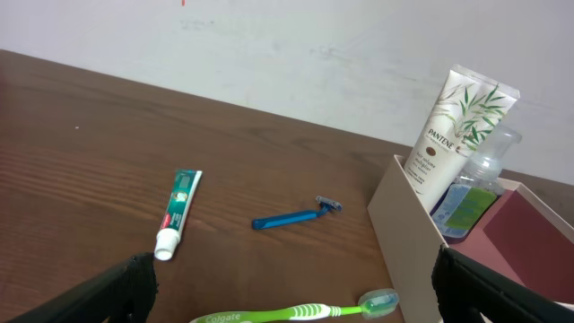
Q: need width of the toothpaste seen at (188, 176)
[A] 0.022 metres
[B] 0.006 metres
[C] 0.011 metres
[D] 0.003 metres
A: [A] 0.022 metres
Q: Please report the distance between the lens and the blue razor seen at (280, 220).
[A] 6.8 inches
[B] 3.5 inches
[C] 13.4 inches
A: [C] 13.4 inches
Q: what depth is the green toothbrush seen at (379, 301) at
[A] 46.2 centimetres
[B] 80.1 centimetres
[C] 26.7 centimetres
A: [C] 26.7 centimetres
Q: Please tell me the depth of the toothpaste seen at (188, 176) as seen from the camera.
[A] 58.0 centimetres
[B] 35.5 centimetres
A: [B] 35.5 centimetres
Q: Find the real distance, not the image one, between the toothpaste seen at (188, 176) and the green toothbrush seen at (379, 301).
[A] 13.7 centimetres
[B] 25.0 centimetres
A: [B] 25.0 centimetres
